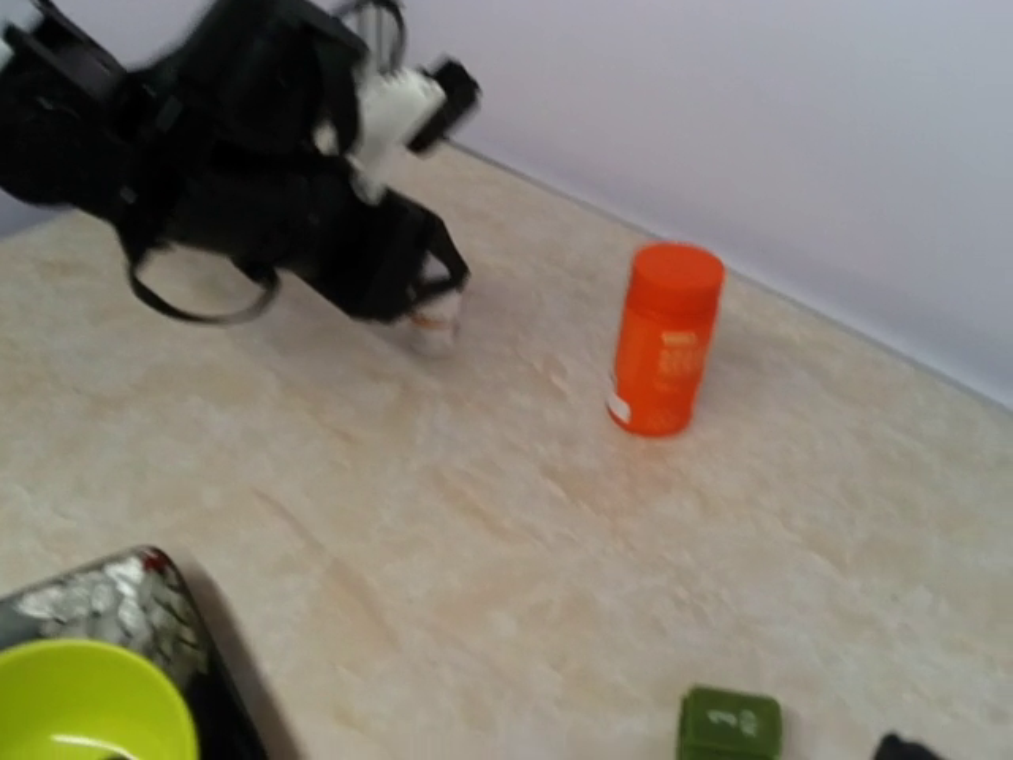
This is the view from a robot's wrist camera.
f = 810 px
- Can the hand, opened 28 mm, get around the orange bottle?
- no
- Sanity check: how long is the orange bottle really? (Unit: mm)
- 112 mm
